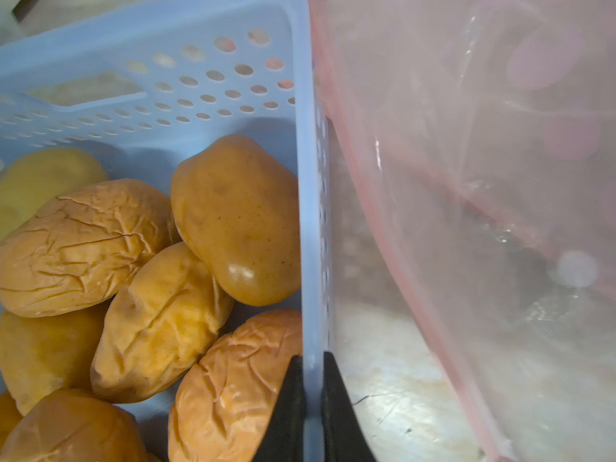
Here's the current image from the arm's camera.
Question: How much do the fingers need to go left or right to get in line with the blue basket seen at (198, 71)? Roughly is fine. Don't use digits.
Answer: left by fifty-seven millimetres

Question: how much left or right till im lined up with the bagged potato seen at (77, 252)
Roughly is fine. Don't use digits.
Answer: left by one hundred twenty-two millimetres

Question: How much farther forward along the gripper's axis is the blue basket than the fingertips? Roughly is fine. Don't use digits.
Answer: eighty millimetres

Question: How far ahead, along the approach direction, is the bagged potato seen at (77, 252) from the gripper fingers? Roughly is fine. Don't use digits.
Answer: forty-nine millimetres

